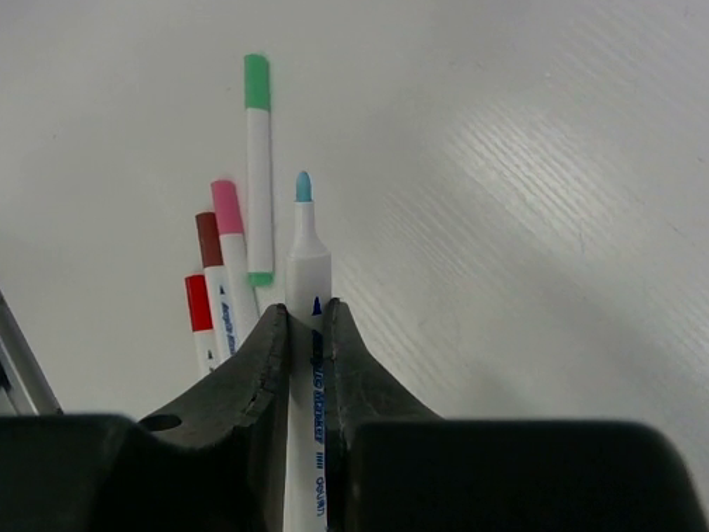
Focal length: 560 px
1. Where along the depth axis is the uncapped blue pen at (306, 254), counting from the camera in centimetres? Answer in a sentence.
Seen from the camera, the uncapped blue pen at (306, 254) lies at a depth of 13.8 centimetres.
2. Where along the depth axis is point (437, 94), counting from the camera in centimetres? Answer in a sentence.
Seen from the camera, point (437, 94) lies at a depth of 24.9 centimetres.
3. Where along the depth axis is point (501, 381), counting from the camera in centimetres? Answer in a sentence.
Seen from the camera, point (501, 381) lies at a depth of 23.3 centimetres.
